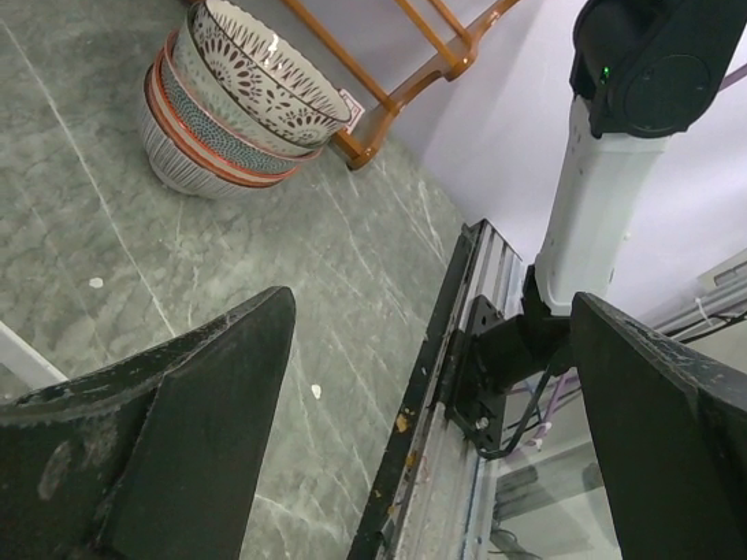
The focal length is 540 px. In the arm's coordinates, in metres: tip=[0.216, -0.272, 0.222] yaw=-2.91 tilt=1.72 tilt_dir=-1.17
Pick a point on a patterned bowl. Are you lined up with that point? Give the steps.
Patterned bowl: at (263, 73)
Where the gripper would land if it went straight down: (100, 535)
Error right in the picture ~ -0.069 m (measured parallel to the ground, though from here the point appears right of the landing spot)
Error up in the picture ~ 0.182 m
Picture right, in the arm's axes = (cos(yaw), sin(yaw)) = (cos(-2.91), sin(-2.91)) = (-0.973, -0.230)
Picture up, in the arm's axes = (-sin(yaw), cos(yaw)) = (0.230, -0.973)
Move = error right * picture right + error up * picture up = -0.069 * (-0.973, -0.230) + 0.182 * (0.230, -0.973) = (0.109, -0.161) m
Goal = tip + move = (0.216, -0.272) + (0.109, -0.161) = (0.325, -0.433) m
Distance to move = sqrt(0.109**2 + (-0.161)**2) = 0.194 m
Lined up (within 0.02 m)? 0.194 >= 0.02, so no
